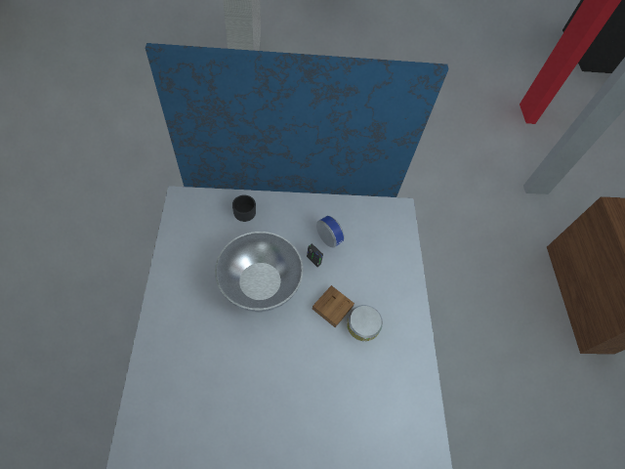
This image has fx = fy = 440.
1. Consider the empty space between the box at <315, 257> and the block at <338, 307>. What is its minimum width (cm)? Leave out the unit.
6.9
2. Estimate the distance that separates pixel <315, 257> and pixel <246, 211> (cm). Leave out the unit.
25.5
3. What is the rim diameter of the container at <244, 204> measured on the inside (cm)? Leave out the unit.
5.6
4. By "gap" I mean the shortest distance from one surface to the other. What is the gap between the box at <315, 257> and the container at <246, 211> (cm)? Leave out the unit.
19.3
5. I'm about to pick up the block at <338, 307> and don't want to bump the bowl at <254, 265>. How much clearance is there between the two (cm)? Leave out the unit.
5.7
